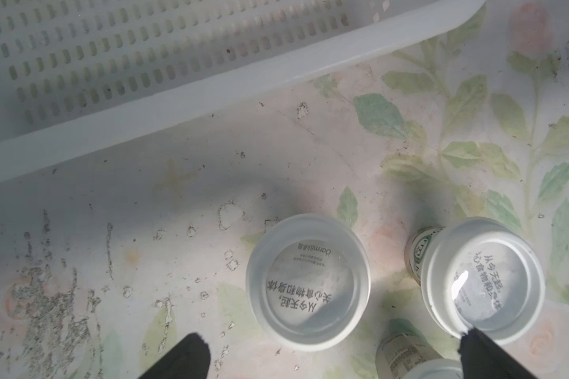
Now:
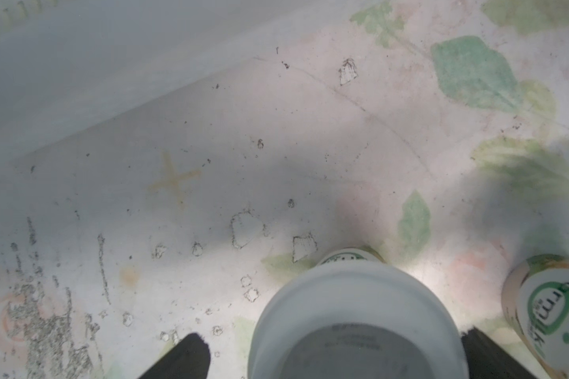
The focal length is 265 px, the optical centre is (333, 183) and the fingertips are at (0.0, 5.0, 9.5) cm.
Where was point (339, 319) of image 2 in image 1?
[301, 238]
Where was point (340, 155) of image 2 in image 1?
[298, 163]
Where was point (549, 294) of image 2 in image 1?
[422, 242]
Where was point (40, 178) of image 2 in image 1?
[61, 180]
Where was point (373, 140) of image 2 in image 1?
[320, 154]
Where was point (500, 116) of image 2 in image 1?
[395, 141]
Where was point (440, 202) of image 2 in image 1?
[363, 194]
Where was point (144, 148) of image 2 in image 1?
[153, 156]
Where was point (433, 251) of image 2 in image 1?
[360, 227]
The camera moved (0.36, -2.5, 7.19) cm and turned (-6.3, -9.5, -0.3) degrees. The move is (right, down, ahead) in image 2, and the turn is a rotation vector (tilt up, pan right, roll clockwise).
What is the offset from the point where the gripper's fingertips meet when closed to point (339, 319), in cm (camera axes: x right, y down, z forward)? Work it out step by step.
Match in image 1: (301, 238)
Lens distortion: small
Corrected for the turn = (301, 238) rotated by (6.3, 9.5, 0.3) degrees = (345, 208)
Parallax in y = 208 - 319 = -111 px
Pixels from centre = 208 - 183 = 25 px
Depth = (focal length * move down - pixels from centre * move ahead) / parallax = (265 * (-2.5) - 25 * 7.19) / (-111) = (-662.5 - 179.75) / (-111) = -842.25 / (-111) = 7.6 cm
Right of the camera ~ 0.2 cm
Down from the camera ~ 3.6 cm
Offset = (right, down, depth) - fingertips = (0.2, 3.6, 7.6) - (0.0, 5.0, 9.5) = (0.2, -1.4, -1.9) cm
Is that point where the fingertips would close? no
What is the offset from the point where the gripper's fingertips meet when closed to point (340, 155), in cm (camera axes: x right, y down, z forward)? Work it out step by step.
Match in image 1: (298, 163)
Lens distortion: small
Corrected for the turn = (298, 163) rotated by (6.3, 9.5, 0.3) degrees = (342, 133)
Parallax in y = 133 - 155 = -22 px
Pixels from centre = 133 - 183 = -50 px
Depth = (focal length * move down - pixels from centre * move ahead) / parallax = (265 * (-2.5) - (-50) * 7.19) / (-22) = (-662.5 - (-359.5)) / (-22) = -303 / (-22) = 13.8 cm
Right of the camera = (x - centre x) * depth / focal length = (340 - 333) * 13.8 / 265 = 0.4 cm
Down from the camera = (y - centre y) * depth / focal length = (155 - 183) * 13.8 / 265 = -1.5 cm
Offset = (right, down, depth) - fingertips = (0.4, -1.5, 13.8) - (0.0, 5.0, 9.5) = (0.4, -6.5, 4.3) cm
Is that point where the fingertips would close? no
